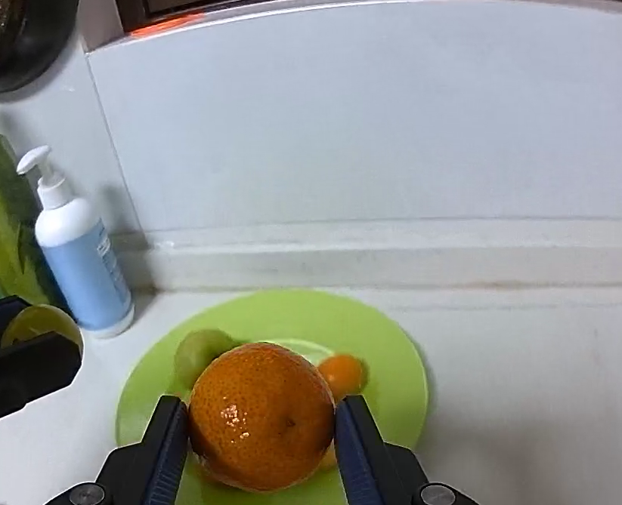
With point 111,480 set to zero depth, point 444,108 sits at 268 mm.
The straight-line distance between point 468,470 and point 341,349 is 137 mm.
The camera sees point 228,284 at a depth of 449 mm.
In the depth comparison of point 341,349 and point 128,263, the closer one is point 341,349.
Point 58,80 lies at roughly 363 mm from the camera.
